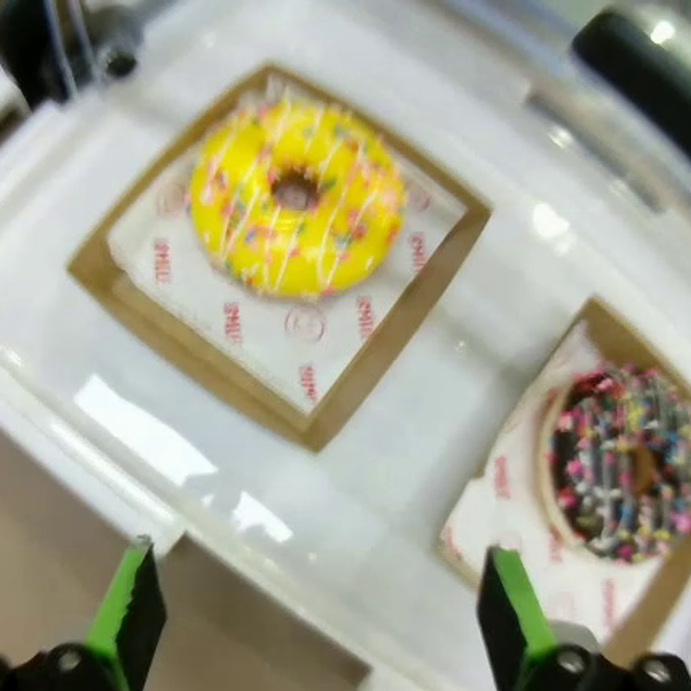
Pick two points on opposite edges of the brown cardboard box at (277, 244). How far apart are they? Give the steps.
True span ≈ 13.6 cm
Endpoints: (161, 157), (407, 341)
Span in the image = sqrt((407 - 161)^2 + (341 - 157)^2) = 307 px
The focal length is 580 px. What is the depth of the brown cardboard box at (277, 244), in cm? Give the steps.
Distance = focal length * true span / span in the image = 580 * 13.6 / 307 = 25.7 cm
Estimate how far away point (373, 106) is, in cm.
27.3
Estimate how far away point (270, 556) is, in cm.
23.6
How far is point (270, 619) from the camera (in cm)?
24.5
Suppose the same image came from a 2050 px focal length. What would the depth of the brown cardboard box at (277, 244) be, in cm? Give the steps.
Distance = focal length * true span / span in the image = 2050 * 13.6 / 307 = 90.8 cm
